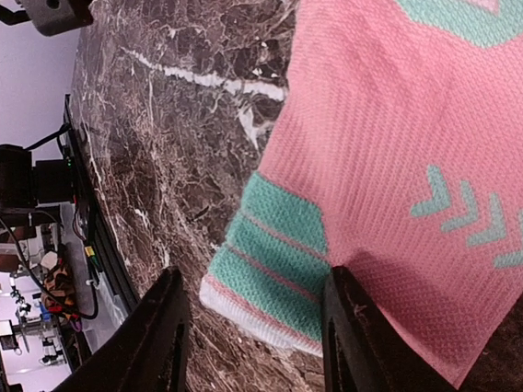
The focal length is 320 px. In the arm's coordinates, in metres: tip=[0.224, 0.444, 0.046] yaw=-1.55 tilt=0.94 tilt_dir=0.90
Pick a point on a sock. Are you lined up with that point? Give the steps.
Sock: pixel (406, 173)
Where the gripper would land, going straight down: (302, 266)
Error right in the picture ≈ 0.030 m
Error up in the picture ≈ 0.029 m
Picture right, in the arm's axes = (cos(yaw), sin(yaw)) = (cos(-1.55), sin(-1.55)) = (0.021, -1.000)
Picture up, in the arm's axes = (-sin(yaw), cos(yaw)) = (1.000, 0.021)
Move = error right * picture right + error up * picture up = 0.030 * (0.021, -1.000) + 0.029 * (1.000, 0.021) = (0.030, -0.029) m
Goal = tip + move = (0.224, 0.444) + (0.030, -0.029) = (0.254, 0.415) m
Length of the move = sqrt(0.030^2 + (-0.029)^2) = 0.042 m
Lined up (within 0.02 m)? 0.042 >= 0.02, so no
